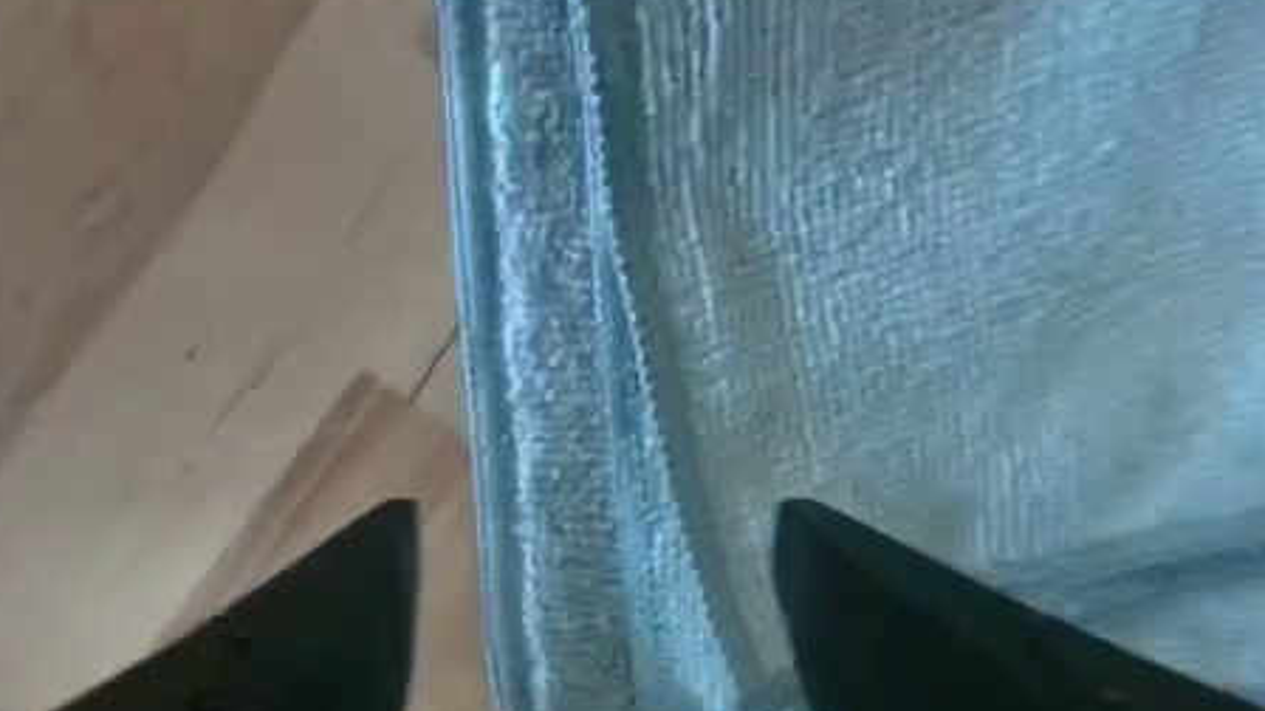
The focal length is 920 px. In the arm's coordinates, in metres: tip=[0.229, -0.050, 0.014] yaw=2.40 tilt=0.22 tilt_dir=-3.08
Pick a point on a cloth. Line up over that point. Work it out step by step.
Cloth: at (938, 142)
Going straight down, the gripper lands at: (563, 469)
Error right in the image ≈ 0.057 m
Error up in the image ≈ 0.049 m
Image right, in the arm's axes = (cos(yaw), sin(yaw)) = (cos(2.40), sin(2.40)) = (-0.737, 0.675)
Image up, in the arm's axes = (-sin(yaw), cos(yaw)) = (-0.675, -0.737)
Move = error right × image right + error up × image up = 0.057 × (-0.737, 0.675) + 0.049 × (-0.675, -0.737) = (-0.075, 0.002) m
Target = tip + move = (0.229, -0.050) + (-0.075, 0.002) = (0.154, -0.048) m
Length of the move = √((-0.075)² + 0.002²) = 0.075 m
Lined up already (within 0.02 m)? 0.075 ≥ 0.02, so no
